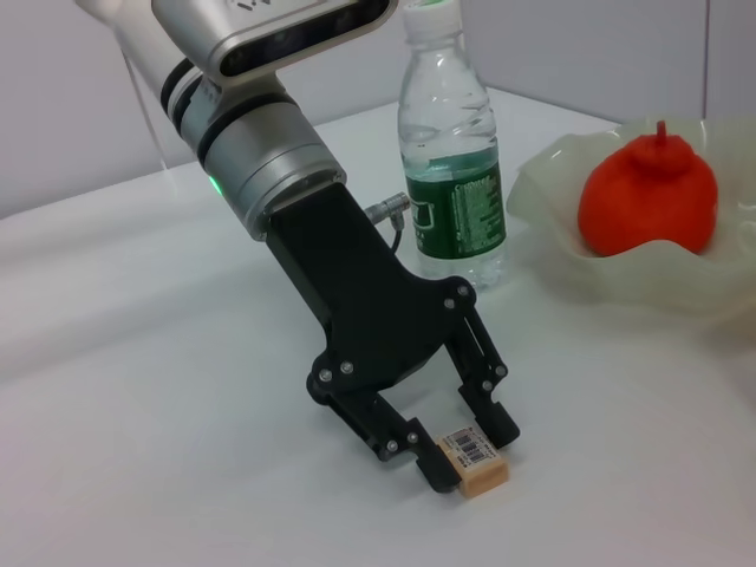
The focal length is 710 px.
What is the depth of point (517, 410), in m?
0.360
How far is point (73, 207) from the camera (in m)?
0.755
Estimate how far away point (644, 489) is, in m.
0.303
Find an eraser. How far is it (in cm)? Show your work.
Pixel: (475, 458)
Endpoints: (460, 429), (489, 490)
Apparent size = sqrt((489 - 460)**2 + (490 - 429)**2) = 68 px
Real size ~ 3.1 cm
Depth = focal length * real size / apparent size = 710 * 3.1 / 68 = 32.4 cm
